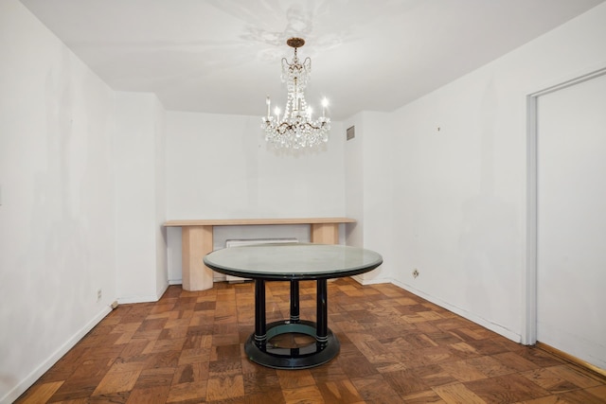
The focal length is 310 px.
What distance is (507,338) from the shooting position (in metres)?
2.60

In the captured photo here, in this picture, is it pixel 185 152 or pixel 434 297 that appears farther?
pixel 185 152

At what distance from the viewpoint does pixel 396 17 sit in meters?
2.09

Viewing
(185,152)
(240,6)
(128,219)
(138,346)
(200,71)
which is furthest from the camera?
(185,152)

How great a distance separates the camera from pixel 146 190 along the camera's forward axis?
359cm

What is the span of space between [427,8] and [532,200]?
1.67m

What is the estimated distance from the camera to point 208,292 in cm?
398

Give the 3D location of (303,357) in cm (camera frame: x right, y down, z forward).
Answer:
(0, 110, 221)

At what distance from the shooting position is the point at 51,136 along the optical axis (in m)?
2.26

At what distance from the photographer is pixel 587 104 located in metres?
2.13

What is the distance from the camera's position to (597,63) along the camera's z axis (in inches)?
78.7

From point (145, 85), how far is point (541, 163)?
3790 millimetres

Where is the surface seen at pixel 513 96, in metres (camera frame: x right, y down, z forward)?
(1.75, -0.87, 2.58)

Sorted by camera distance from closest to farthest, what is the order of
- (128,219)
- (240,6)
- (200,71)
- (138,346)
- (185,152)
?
(240,6), (138,346), (200,71), (128,219), (185,152)

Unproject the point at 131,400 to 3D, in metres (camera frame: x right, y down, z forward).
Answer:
(-1.00, 1.15, 1.80)

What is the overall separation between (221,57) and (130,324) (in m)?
2.58

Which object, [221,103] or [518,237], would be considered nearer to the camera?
[518,237]

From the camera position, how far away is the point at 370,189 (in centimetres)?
435

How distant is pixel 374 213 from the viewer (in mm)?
4359

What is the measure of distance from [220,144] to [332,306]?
2.75 meters

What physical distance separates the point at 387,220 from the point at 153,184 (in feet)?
10.1

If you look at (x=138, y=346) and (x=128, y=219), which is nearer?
(x=138, y=346)

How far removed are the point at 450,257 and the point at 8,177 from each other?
3.69m
